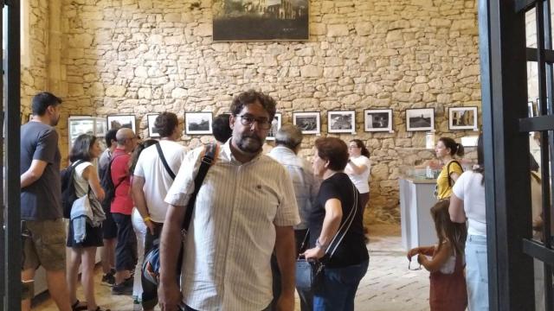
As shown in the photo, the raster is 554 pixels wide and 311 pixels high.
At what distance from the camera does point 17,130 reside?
115 cm

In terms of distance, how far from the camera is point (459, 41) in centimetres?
858

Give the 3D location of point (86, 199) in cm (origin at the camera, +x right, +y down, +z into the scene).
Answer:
(-157, 37, 361)

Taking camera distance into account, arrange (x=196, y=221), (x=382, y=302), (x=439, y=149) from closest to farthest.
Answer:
(x=196, y=221) → (x=382, y=302) → (x=439, y=149)

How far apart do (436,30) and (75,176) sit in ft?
24.3

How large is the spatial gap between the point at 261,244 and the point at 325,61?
24.0ft

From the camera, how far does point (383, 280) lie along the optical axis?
4.91 m

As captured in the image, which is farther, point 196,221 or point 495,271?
point 196,221

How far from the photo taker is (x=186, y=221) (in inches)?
74.4

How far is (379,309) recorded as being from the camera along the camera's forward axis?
13.0 feet

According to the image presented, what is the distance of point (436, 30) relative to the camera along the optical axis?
8.61 m

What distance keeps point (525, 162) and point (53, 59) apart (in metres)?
9.17

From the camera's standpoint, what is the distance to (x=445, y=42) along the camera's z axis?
28.2 feet

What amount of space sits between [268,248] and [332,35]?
24.5 feet

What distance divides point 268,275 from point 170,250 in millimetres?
439

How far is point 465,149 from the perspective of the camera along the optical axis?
7.98 metres

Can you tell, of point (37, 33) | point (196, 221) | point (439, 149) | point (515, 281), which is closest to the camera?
point (515, 281)

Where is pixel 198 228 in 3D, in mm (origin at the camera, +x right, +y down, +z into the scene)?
(-332, 310, 1846)

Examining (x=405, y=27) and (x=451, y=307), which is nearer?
(x=451, y=307)

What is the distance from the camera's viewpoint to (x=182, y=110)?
29.0 ft

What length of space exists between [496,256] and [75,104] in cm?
905

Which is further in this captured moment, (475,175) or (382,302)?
(382,302)

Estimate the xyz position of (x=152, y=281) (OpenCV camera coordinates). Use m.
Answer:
(-0.63, 0.63, 2.20)
